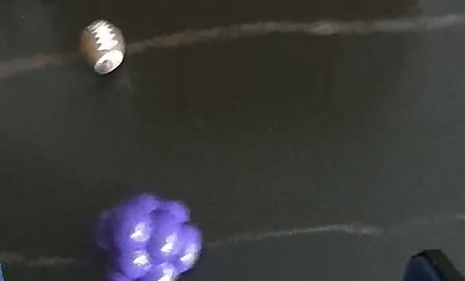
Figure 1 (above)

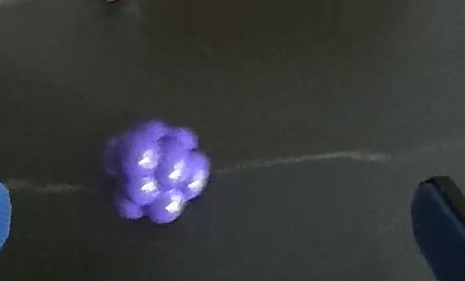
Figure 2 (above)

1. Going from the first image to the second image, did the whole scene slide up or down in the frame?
up
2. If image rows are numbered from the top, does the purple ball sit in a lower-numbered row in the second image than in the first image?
yes
